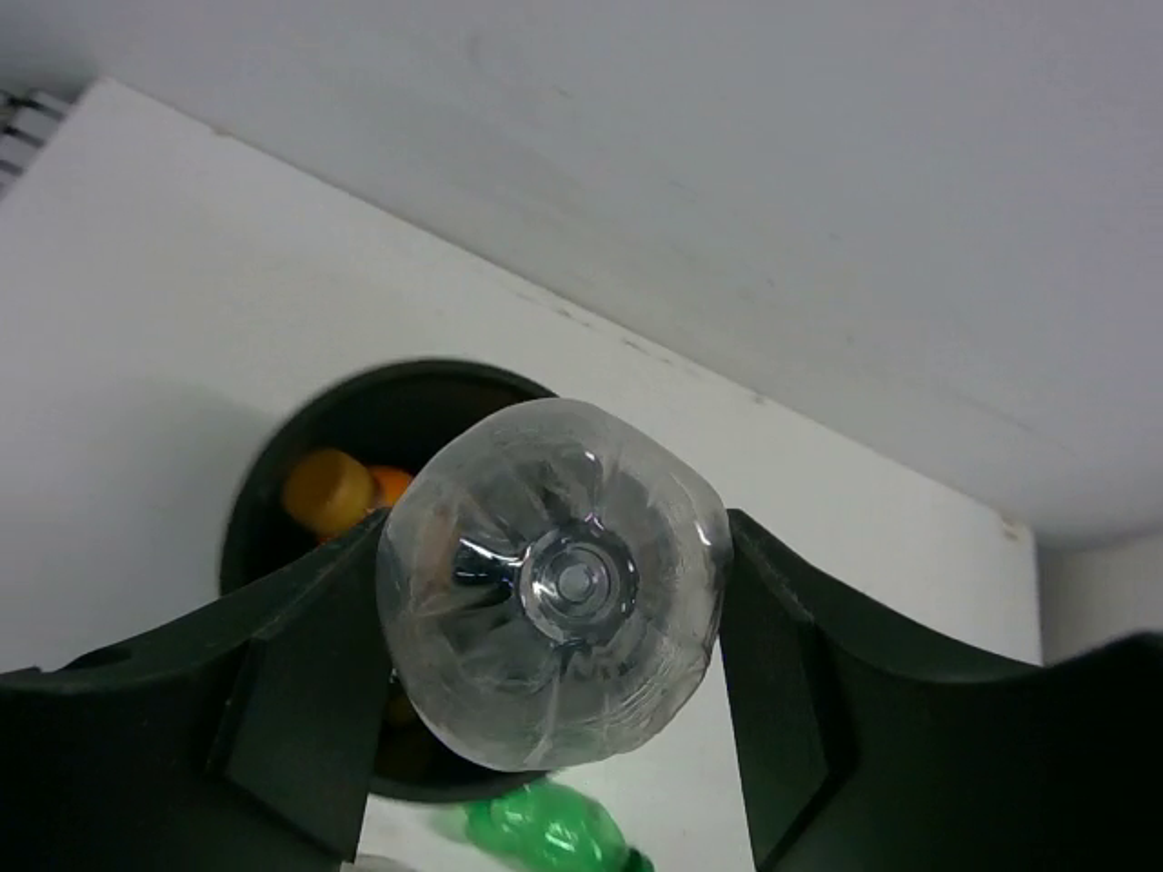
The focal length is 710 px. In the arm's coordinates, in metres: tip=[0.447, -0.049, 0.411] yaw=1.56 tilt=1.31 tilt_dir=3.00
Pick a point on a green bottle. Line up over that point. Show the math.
Green bottle: at (542, 825)
Going straight down, the gripper lands at: (558, 523)
Gap right in the picture ≈ 0.154 m (as if seen from straight overhead; perspective puts the point's pixel left of the landing spot)
Gap up in the picture ≈ -0.098 m
Picture right, in the arm's axes = (cos(yaw), sin(yaw)) = (cos(1.56), sin(1.56)) = (0.011, 1.000)
Picture up, in the arm's axes = (-sin(yaw), cos(yaw)) = (-1.000, 0.011)
Move = gap right · picture right + gap up · picture up = 0.154 · (0.011, 1.000) + (-0.098) · (-1.000, 0.011) = (0.100, 0.153) m
Target = tip + move = (0.447, -0.049) + (0.100, 0.153) = (0.547, 0.104) m
Distance to move = √(0.100² + 0.153²) = 0.183 m
Lined up before moving (within 0.02 m)? 0.183 ≥ 0.02, so no
